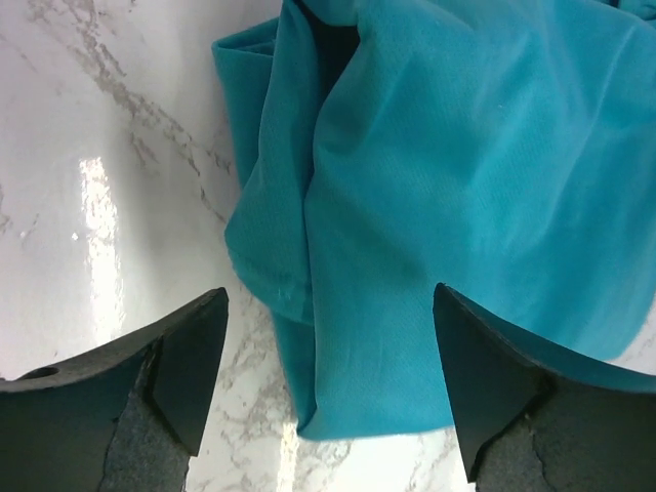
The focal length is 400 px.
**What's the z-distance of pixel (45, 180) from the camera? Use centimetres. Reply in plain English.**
Measured from the camera, pixel (45, 180) is 14.5 centimetres away.

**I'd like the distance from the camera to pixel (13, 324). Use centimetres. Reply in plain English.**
Pixel (13, 324) is at a depth of 15.6 centimetres.

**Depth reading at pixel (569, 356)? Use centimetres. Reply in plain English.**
The camera sees pixel (569, 356) at a depth of 8.3 centimetres.

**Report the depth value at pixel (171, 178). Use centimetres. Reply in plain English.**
Along the camera's viewing axis, pixel (171, 178) is 16.0 centimetres out.

